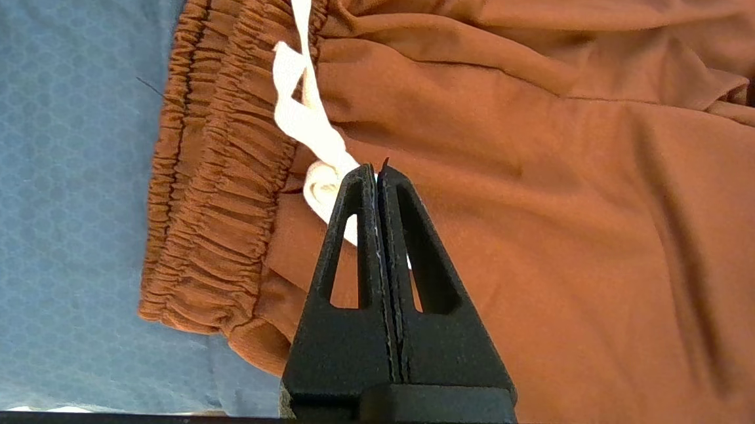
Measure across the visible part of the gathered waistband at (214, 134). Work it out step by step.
Actual size ≈ 5.9 cm
Edges: (160, 124), (295, 150)
Size in pixels = √((295 − 160)² + (150 − 124)²) = 137 px
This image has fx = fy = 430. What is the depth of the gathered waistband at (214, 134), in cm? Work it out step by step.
Depth = focal length × actual size ÷ size in pixels = 430 × 5.9 ÷ 137 = 18.5 cm
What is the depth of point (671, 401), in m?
0.24
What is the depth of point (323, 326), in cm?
8.0
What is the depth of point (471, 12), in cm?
19.8
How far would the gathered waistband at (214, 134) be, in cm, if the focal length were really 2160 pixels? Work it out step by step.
Depth = focal length × actual size ÷ size in pixels = 2160 × 5.9 ÷ 137 = 93.0 cm
